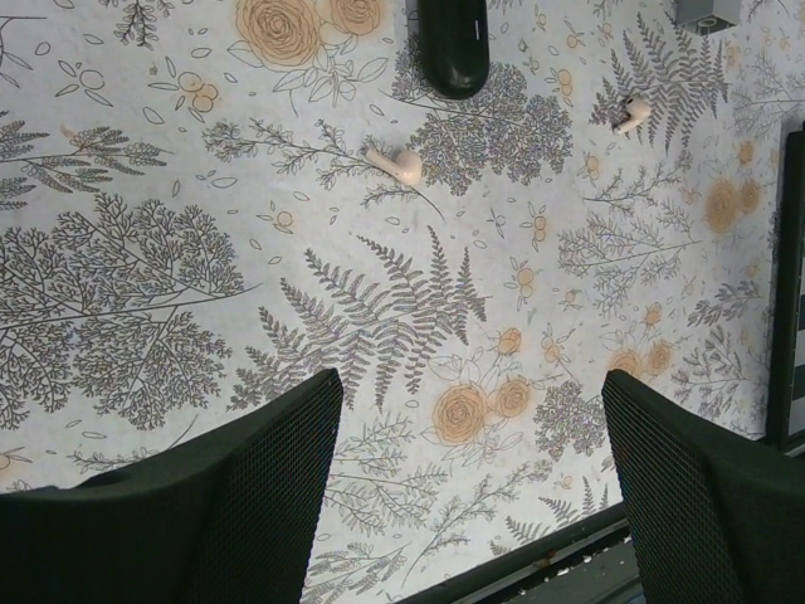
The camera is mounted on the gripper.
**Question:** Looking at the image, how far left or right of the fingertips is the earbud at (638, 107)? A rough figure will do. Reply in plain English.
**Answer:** The left/right displacement of the earbud at (638, 107) relative to the tool tip is 11 centimeters right.

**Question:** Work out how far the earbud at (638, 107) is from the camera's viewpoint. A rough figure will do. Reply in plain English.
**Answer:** In this image, the depth of the earbud at (638, 107) is roughly 38 centimeters.

